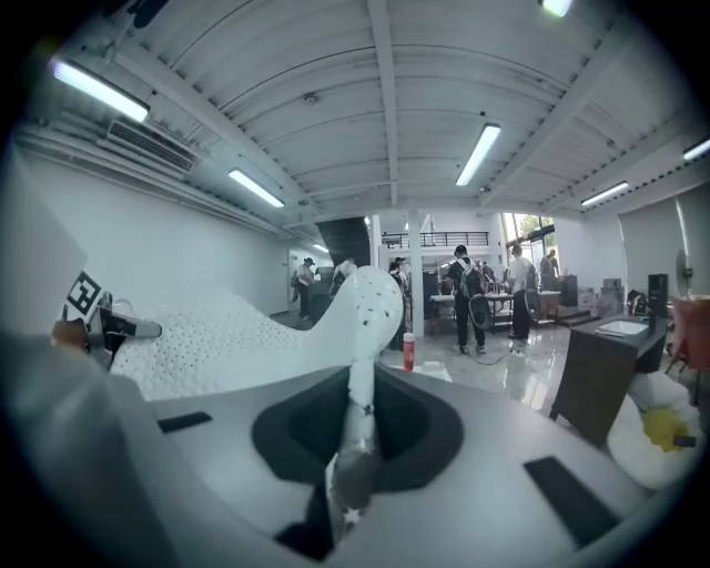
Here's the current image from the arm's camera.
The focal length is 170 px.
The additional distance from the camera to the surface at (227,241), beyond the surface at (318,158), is 82 cm.
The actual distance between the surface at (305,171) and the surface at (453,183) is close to 258 cm.
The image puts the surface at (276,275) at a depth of 435 cm.
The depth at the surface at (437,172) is 234 cm.
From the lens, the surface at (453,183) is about 261 cm away.
